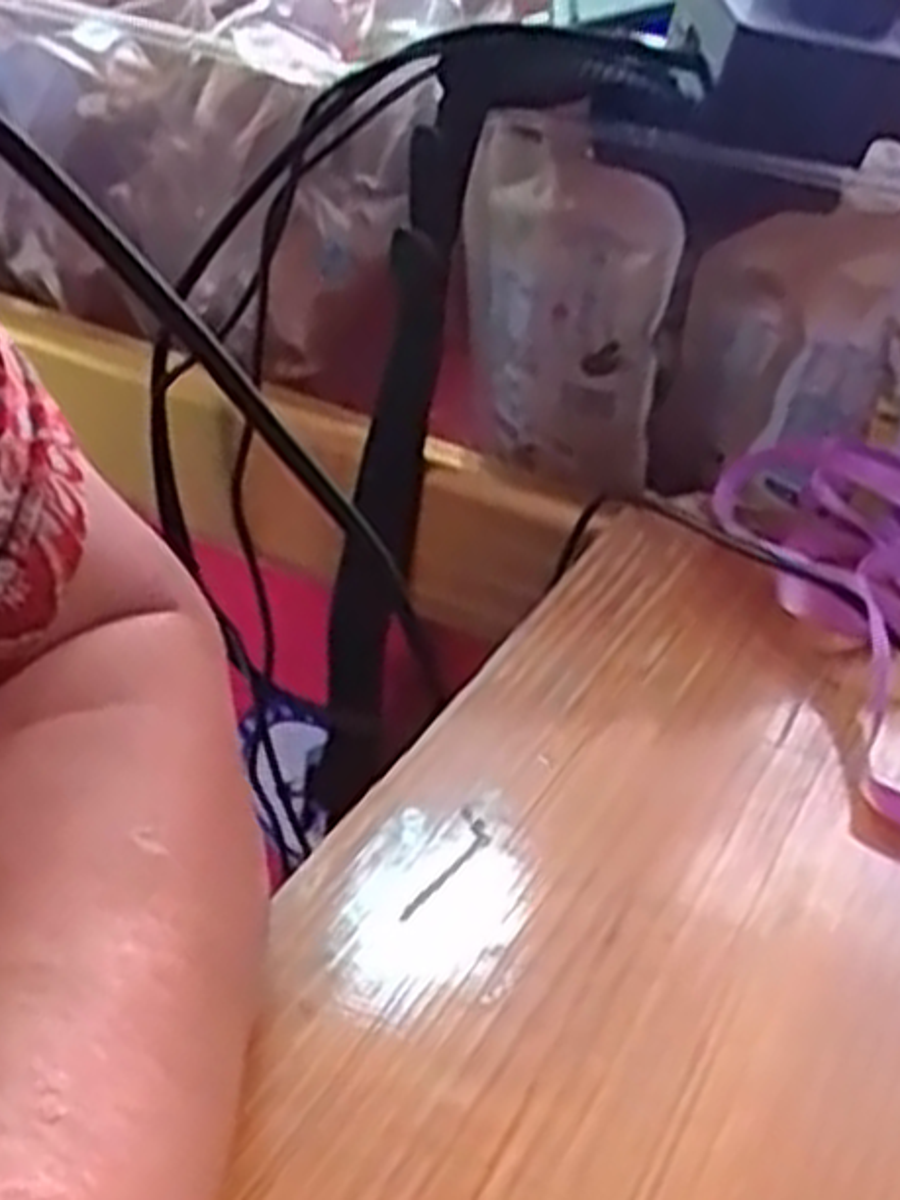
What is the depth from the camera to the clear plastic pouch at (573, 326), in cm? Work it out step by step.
Edge pixels: (579, 124), (521, 464)
Physical size across the view ≈ 12.4 cm
Apparent size = sqrt((579 - 521)^2 + (464 - 124)^2) = 345 px
Focal length ≈ 1550 px
Distance from the camera = focal length * physical size / apparent size = 1550 * 12.4 / 345 = 55.7 cm
